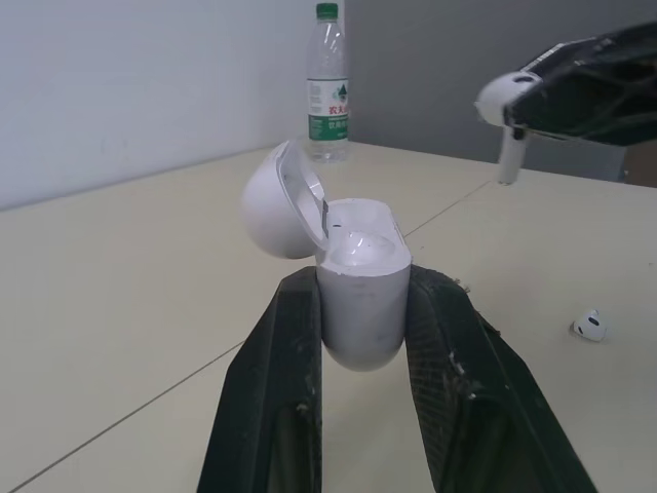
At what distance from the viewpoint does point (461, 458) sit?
6.4 centimetres

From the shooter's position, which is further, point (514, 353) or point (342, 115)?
point (342, 115)

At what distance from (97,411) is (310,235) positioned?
20.6 centimetres

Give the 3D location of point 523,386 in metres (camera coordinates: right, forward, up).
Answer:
(0.030, 0.063, -0.022)

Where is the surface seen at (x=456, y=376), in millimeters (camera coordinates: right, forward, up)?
(20, 62, -20)

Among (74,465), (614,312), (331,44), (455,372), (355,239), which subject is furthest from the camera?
(331,44)

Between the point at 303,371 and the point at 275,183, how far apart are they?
38 millimetres

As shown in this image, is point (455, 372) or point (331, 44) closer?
point (455, 372)

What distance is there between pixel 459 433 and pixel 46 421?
23.8cm

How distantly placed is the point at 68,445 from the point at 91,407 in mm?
24

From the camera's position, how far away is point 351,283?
0.080 meters

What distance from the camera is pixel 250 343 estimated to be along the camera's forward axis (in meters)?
0.069

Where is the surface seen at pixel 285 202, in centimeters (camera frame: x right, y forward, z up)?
(-0.9, 8.1, 0.9)

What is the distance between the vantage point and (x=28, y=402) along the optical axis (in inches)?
8.84

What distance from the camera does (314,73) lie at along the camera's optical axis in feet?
2.072

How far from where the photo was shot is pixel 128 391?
233 mm

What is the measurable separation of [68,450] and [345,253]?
20.2 cm

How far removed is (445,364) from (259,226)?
4.5cm

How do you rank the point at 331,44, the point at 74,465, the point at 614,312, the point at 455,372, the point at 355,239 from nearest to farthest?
1. the point at 455,372
2. the point at 355,239
3. the point at 74,465
4. the point at 614,312
5. the point at 331,44

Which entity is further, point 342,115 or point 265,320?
point 342,115

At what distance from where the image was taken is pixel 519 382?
6.3 cm

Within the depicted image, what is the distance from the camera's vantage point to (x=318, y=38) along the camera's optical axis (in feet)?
2.031

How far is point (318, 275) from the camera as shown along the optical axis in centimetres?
8.5
